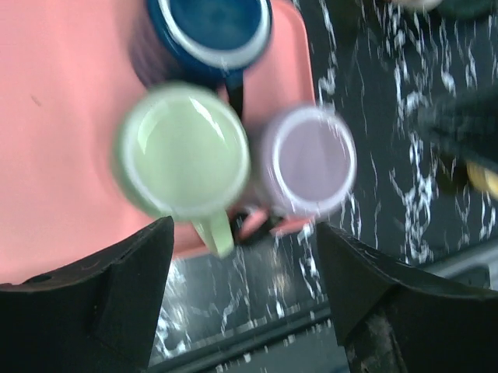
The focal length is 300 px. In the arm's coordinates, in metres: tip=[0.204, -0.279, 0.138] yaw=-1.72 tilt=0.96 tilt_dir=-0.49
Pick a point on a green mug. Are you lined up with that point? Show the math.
Green mug: at (182, 161)
Going straight down, the gripper lands at: (214, 220)
Offset right in the image ~ -0.024 m
Offset up in the image ~ 0.035 m
Image right, in the arm's axes = (cos(yaw), sin(yaw)) = (cos(-1.72), sin(-1.72)) = (-0.149, -0.989)
Image up, in the arm's axes = (-sin(yaw), cos(yaw)) = (0.989, -0.149)
Move = offset right * image right + offset up * image up = -0.024 * (-0.149, -0.989) + 0.035 * (0.989, -0.149) = (0.038, 0.019) m
Target = tip + move = (0.204, -0.279) + (0.038, 0.019) = (0.242, -0.260) m
Distance to move = sqrt(0.038**2 + 0.019**2) = 0.042 m
Lined up (within 0.02 m)? 0.042 >= 0.02, so no
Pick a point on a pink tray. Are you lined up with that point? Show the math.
Pink tray: at (70, 81)
Going straight down, the gripper lands at: (214, 220)
Offset right in the image ~ -0.088 m
Offset up in the image ~ 0.098 m
Image right, in the arm's axes = (cos(yaw), sin(yaw)) = (cos(-1.72), sin(-1.72)) = (-0.149, -0.989)
Image up, in the arm's axes = (-sin(yaw), cos(yaw)) = (0.989, -0.149)
Move = offset right * image right + offset up * image up = -0.088 * (-0.149, -0.989) + 0.098 * (0.989, -0.149) = (0.110, 0.072) m
Target = tip + move = (0.204, -0.279) + (0.110, 0.072) = (0.314, -0.207) m
Distance to move = sqrt(0.110**2 + 0.072**2) = 0.131 m
Lined up (within 0.02 m)? 0.131 >= 0.02, so no
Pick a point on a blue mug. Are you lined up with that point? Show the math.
Blue mug: at (198, 42)
Going straight down, the gripper lands at: (214, 220)
Offset right in the image ~ -0.016 m
Offset up in the image ~ 0.105 m
Image right, in the arm's axes = (cos(yaw), sin(yaw)) = (cos(-1.72), sin(-1.72)) = (-0.149, -0.989)
Image up, in the arm's axes = (-sin(yaw), cos(yaw)) = (0.989, -0.149)
Move = offset right * image right + offset up * image up = -0.016 * (-0.149, -0.989) + 0.105 * (0.989, -0.149) = (0.106, 0.000) m
Target = tip + move = (0.204, -0.279) + (0.106, 0.000) = (0.310, -0.279) m
Distance to move = sqrt(0.106**2 + 0.000**2) = 0.106 m
Lined up (within 0.02 m)? 0.106 >= 0.02, so no
